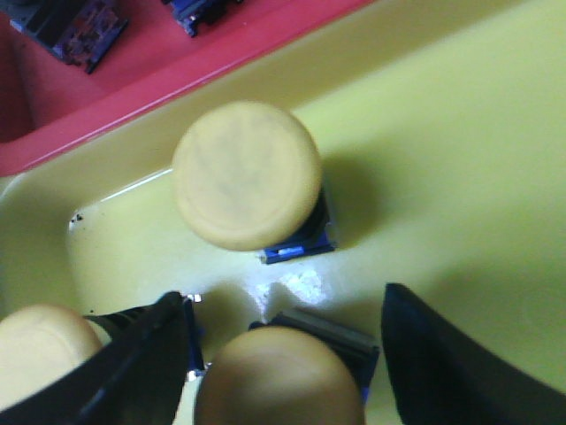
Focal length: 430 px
<question>Say whether the arm needs to shift left or right to align with the yellow domed button at <248, 166>.
1. left
2. right</question>
<answer>1</answer>
<question>How far is the red tray at <56, 106> beyond where the jaws currently end, along the gripper axis?
1. 19.3 centimeters
2. 11.8 centimeters</question>
<answer>2</answer>
<question>Please report the distance between the lens and the yellow domed button at <248, 166>.
1. 10.5 centimeters
2. 5.6 centimeters</question>
<answer>1</answer>
<question>For alignment with the red tray at <56, 106>, would you move the gripper left or right?
1. right
2. left</question>
<answer>2</answer>
<question>Based on the wrist camera, what up or down move of the end effector aligns it with the yellow domed button at <248, 166>?
1. up by 4.2 centimeters
2. down by 4.2 centimeters</question>
<answer>1</answer>
